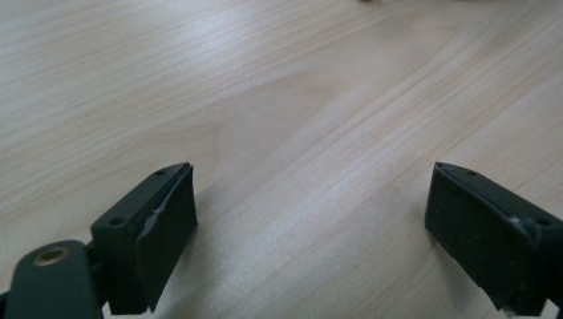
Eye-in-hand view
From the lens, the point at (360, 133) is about 0.121 m away.
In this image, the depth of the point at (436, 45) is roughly 0.146 m.
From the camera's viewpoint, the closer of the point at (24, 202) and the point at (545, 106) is the point at (24, 202).
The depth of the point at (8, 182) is 0.112 m.
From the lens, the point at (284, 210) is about 0.106 m away.
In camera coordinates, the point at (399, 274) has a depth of 0.096 m.
